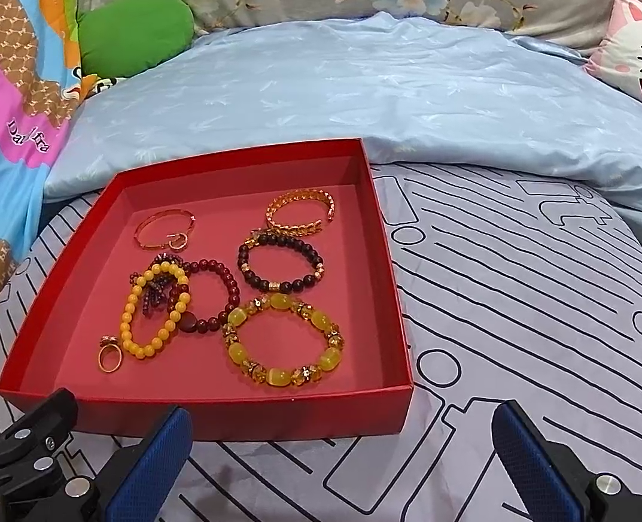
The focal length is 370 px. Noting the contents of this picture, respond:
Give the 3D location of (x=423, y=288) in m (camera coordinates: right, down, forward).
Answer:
(0.069, 0.018, 0.245)

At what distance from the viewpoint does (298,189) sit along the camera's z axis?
345 mm

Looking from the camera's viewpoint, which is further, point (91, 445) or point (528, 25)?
point (528, 25)

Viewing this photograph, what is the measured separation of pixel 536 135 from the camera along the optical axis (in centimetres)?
36.2

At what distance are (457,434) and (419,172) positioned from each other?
0.26 metres

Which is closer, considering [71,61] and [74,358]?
[74,358]

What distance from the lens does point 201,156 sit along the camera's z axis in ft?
1.05

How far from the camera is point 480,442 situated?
0.534 ft

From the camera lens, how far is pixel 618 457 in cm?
13.6

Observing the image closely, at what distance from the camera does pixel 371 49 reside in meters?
0.67

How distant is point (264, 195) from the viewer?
0.34 metres

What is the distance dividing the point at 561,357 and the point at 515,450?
0.483 feet

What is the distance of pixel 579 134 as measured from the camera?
37.2 centimetres

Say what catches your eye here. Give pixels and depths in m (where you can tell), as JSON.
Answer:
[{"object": "shallow red box", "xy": [203, 421], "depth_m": 0.155}, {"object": "black bead bracelet", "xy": [281, 262]}, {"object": "thin gold bangle", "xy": [164, 229]}, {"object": "gold chain bangle", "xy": [299, 214]}, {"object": "dark red bead bracelet", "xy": [212, 292]}, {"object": "light blue quilt", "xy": [401, 82], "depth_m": 0.488}]

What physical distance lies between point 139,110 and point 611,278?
2.123ft

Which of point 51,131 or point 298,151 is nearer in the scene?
point 298,151

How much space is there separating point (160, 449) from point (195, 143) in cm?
35.5

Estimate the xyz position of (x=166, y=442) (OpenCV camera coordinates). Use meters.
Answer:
(-0.041, 0.046, 0.083)
